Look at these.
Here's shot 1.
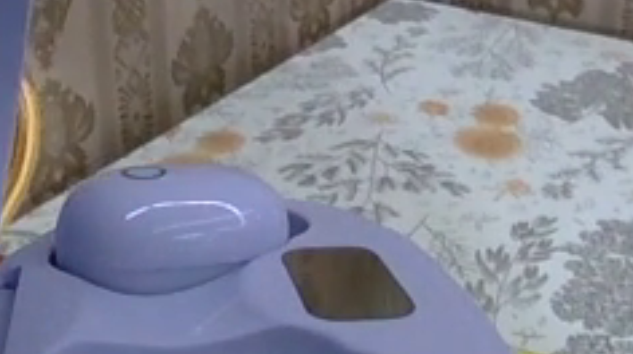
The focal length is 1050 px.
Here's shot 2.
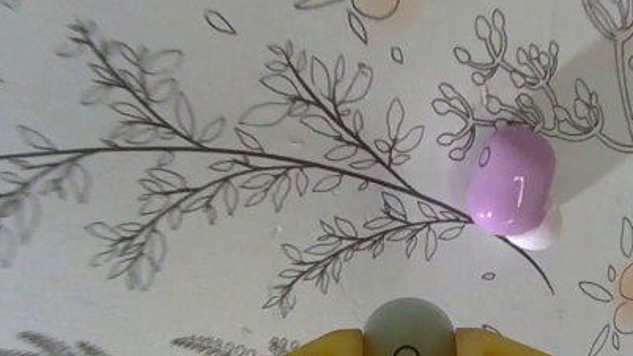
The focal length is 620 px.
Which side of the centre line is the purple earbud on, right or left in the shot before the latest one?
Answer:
left
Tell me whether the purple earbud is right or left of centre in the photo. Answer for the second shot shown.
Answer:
right
